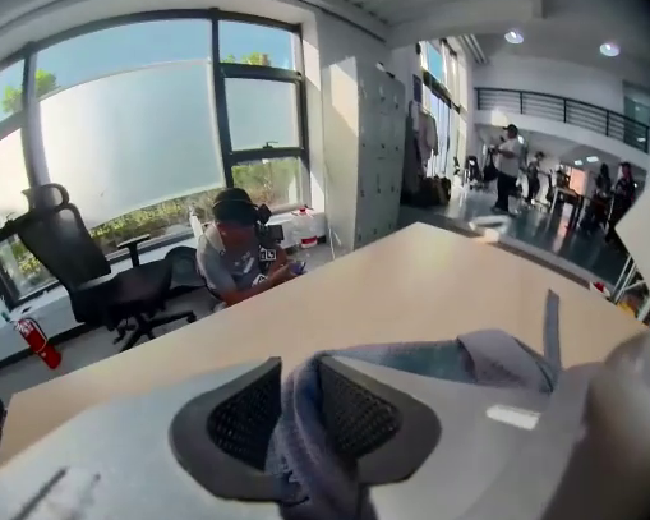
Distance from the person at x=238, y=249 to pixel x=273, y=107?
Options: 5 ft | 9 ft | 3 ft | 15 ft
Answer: 5 ft
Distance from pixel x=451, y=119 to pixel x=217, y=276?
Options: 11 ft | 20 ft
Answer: 20 ft
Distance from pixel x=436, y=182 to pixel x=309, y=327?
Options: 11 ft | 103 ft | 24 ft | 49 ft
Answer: 11 ft
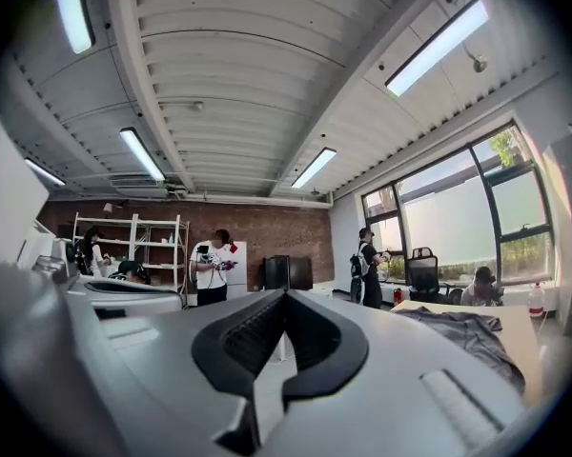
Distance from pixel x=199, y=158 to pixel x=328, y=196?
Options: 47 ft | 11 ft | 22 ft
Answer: 11 ft
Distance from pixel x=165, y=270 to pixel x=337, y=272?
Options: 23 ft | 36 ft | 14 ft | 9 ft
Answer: 14 ft
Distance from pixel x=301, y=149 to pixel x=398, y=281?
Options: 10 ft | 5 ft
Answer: 10 ft
